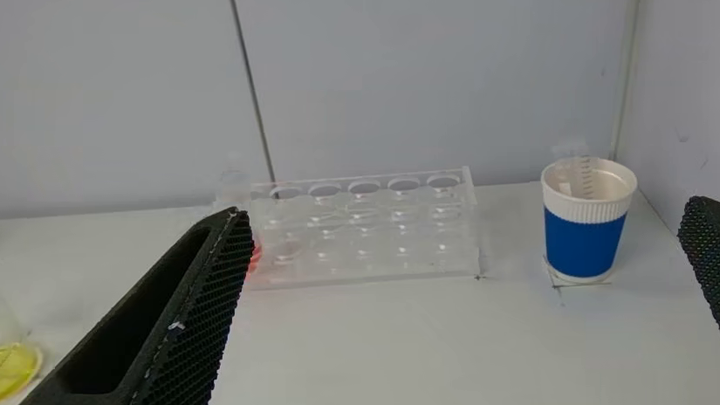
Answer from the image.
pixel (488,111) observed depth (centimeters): 63
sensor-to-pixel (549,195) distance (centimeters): 45
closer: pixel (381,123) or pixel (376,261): pixel (376,261)
